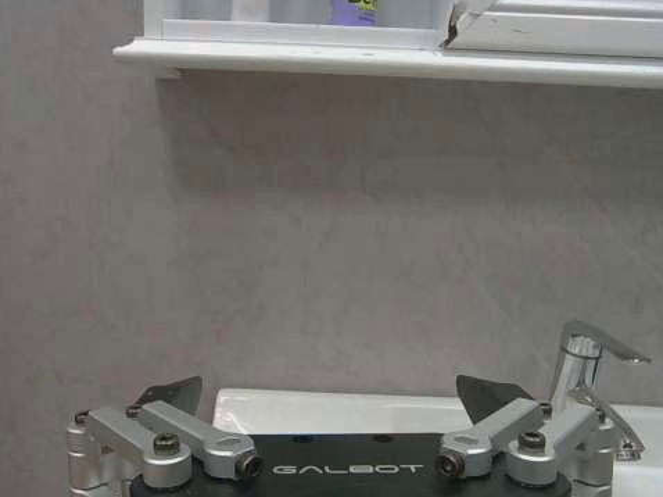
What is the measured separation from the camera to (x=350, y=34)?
49.2cm

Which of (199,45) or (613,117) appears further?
(613,117)

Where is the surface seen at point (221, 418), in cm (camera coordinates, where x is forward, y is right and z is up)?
(62.4, -12.9, -19.8)

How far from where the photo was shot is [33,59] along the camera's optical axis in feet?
1.92

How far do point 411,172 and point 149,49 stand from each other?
11.93 inches

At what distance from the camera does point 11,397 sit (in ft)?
2.16

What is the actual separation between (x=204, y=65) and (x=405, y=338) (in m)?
0.38

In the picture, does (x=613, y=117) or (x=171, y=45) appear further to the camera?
(x=613, y=117)

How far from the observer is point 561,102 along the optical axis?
1.996ft

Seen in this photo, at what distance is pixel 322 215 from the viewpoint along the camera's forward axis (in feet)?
2.05

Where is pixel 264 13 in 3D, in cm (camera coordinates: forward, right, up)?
(51.7, -6.4, 22.4)

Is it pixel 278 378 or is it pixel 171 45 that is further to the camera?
pixel 278 378

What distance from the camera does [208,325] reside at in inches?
25.42

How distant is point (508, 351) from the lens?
66.3cm

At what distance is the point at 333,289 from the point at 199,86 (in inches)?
10.79

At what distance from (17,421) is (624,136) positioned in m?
0.81

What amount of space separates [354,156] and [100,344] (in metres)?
0.38

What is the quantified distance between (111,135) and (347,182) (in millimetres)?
271

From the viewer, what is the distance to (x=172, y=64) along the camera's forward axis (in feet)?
1.57

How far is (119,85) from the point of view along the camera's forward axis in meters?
0.59

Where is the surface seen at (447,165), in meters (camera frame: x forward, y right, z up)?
(0.618, 0.129, 0.092)
